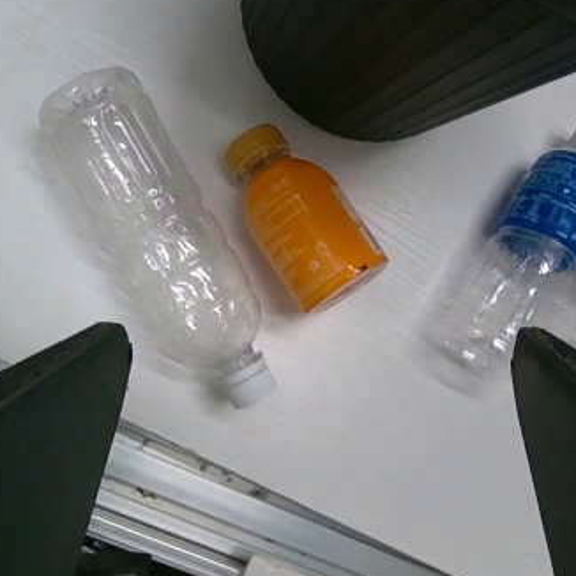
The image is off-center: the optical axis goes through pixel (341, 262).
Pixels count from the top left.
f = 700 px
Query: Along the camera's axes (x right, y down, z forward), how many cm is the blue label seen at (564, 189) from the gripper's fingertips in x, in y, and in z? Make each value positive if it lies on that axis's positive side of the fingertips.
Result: (16.3, -6.8, 34.1)
